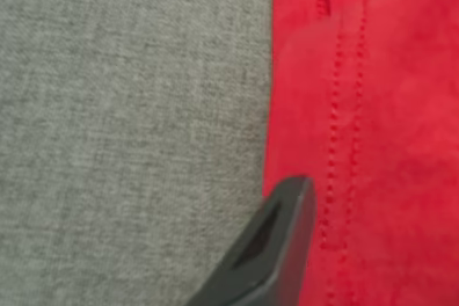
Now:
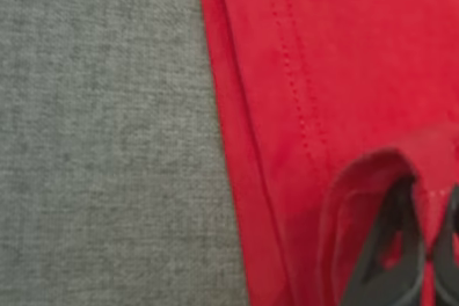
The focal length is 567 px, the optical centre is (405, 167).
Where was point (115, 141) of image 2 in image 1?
out of view
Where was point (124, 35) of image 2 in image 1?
out of view
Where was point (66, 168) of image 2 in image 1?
out of view
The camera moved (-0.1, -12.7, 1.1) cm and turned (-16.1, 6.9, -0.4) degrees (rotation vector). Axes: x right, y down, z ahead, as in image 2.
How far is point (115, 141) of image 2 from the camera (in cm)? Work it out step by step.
In image 1: out of view, so can't triangulate
Depth by eye ≈ 12.1 cm
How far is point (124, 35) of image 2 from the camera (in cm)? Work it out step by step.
In image 1: out of view, so can't triangulate
Depth by eye ≈ 12.7 cm
